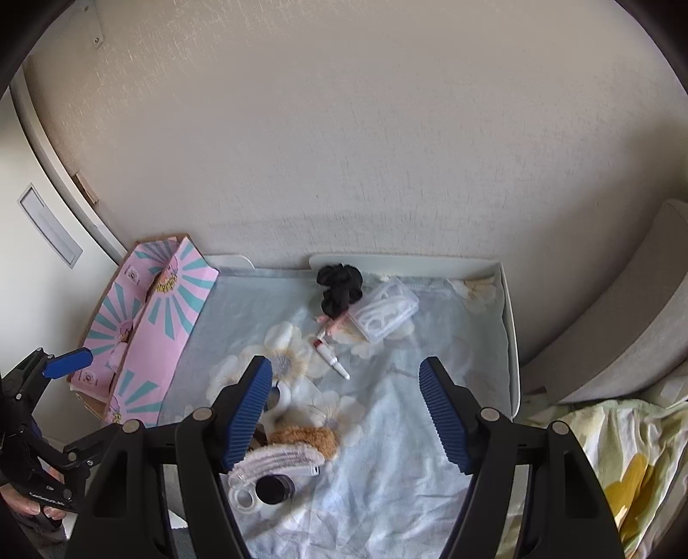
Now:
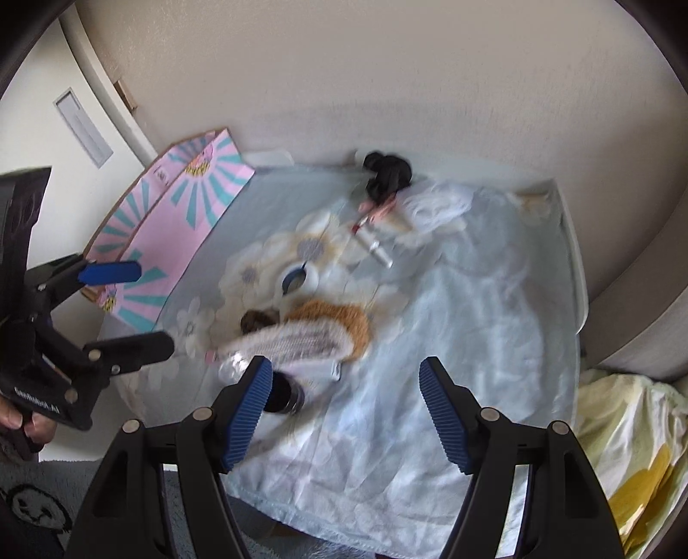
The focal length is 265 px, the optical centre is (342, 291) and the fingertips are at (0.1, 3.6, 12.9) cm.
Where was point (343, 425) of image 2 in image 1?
[326, 505]
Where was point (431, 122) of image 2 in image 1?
[377, 228]
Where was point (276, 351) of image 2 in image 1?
[267, 463]
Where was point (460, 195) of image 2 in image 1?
[408, 298]
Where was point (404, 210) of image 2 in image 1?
[357, 322]
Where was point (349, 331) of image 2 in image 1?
[320, 451]
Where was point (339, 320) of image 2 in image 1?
[311, 444]
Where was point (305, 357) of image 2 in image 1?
[290, 466]
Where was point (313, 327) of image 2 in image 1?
[293, 449]
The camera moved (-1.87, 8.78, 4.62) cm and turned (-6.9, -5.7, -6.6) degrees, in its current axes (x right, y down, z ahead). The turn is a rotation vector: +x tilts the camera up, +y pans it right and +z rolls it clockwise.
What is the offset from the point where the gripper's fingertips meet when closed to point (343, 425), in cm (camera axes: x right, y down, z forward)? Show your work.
Match in image 1: (326, 505)
Lens distortion: too large to triangulate
Estimated depth ≈ 18.6 cm
Right of the camera ≈ 0.0 cm
Down from the camera ≈ 10.3 cm
From the fingertips = (right, down, depth) - fingertips = (0.0, 10.3, 18.6) - (0.1, 3.6, 12.9) = (-0.1, 6.7, 5.7) cm
Would the fingertips close on that exact spot? no
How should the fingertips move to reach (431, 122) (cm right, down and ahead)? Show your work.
Match in image 1: (377, 228)
Lens distortion: too large to triangulate
Estimated depth ≈ 23.8 cm
Right of the camera ≈ 9.8 cm
Down from the camera ≈ -18.8 cm
From the fingertips = (right, down, depth) - fingertips = (9.8, -18.8, 23.8) - (0.1, 3.6, 12.9) = (9.7, -22.4, 10.9) cm
Would the fingertips close on that exact spot? no
